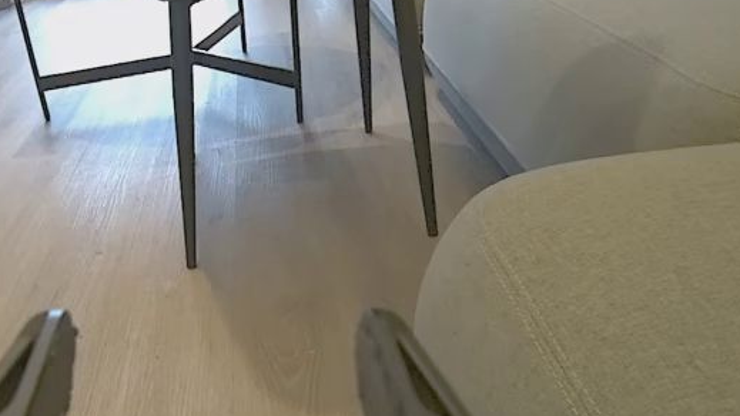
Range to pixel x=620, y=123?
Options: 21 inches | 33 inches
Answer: 33 inches
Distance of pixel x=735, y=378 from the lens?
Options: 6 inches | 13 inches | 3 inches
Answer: 13 inches
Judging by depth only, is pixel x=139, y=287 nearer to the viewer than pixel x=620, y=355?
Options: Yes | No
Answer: No
